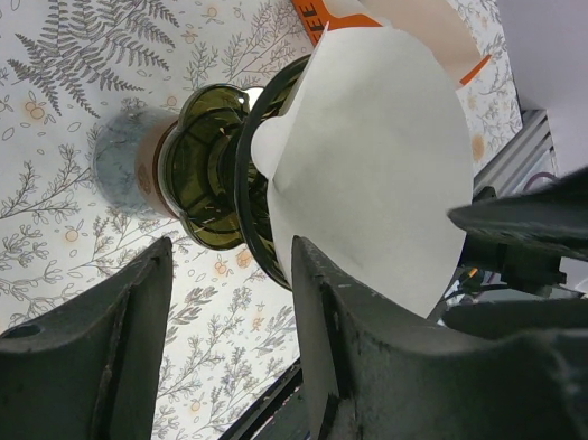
Relative to the white paper coffee filter near x=364, y=157, does the dark green dripper near x=213, y=179 belong to the foreground or the background of the shot?
A) the background
B) the foreground
A) the background
Working right-to-left across the frame, which of the dark green dripper near x=213, y=179 and the white paper coffee filter near x=364, y=157 gets handled last, the dark green dripper near x=213, y=179 or the white paper coffee filter near x=364, y=157?
A) the white paper coffee filter
B) the dark green dripper
B) the dark green dripper
Counting pixel columns from the left edge, does the dark green dripper near x=213, y=179 sit in a higher-numbered column than the white paper coffee filter near x=364, y=157?
A) no
B) yes
A) no
Would it be incorrect to say the dark green dripper near x=213, y=179 sits farther from the lens than the white paper coffee filter near x=364, y=157?
A) yes
B) no
B) no
